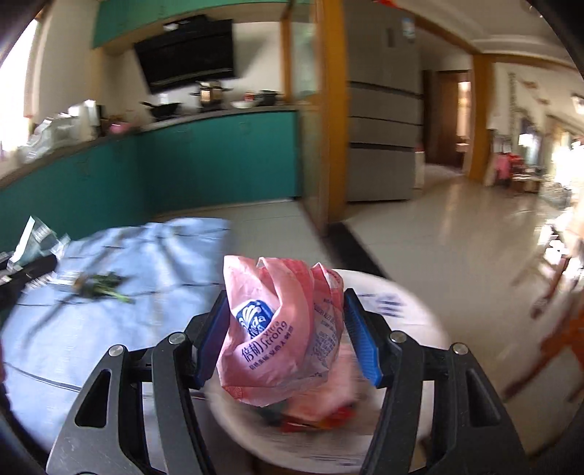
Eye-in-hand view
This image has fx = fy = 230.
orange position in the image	orange not visible
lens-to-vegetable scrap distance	265 mm
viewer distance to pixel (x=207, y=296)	279 mm
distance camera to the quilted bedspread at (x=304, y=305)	not in this picture
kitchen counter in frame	true
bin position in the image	(x=402, y=314)
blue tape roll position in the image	not visible
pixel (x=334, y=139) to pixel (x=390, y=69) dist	916 mm
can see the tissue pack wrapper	true
